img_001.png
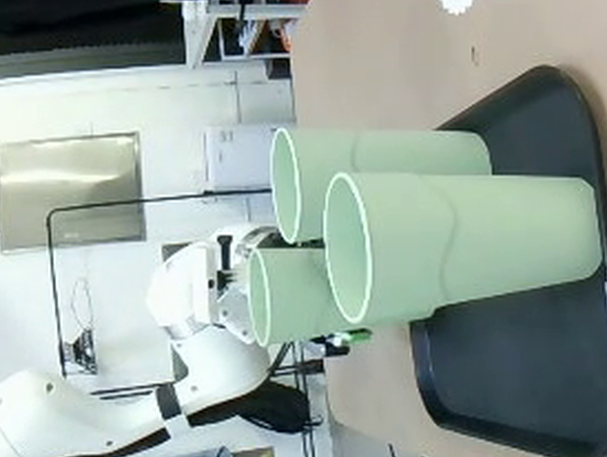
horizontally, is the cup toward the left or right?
Right.
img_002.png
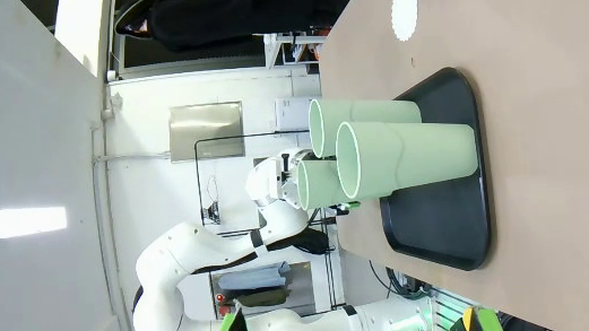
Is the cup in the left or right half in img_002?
Right.
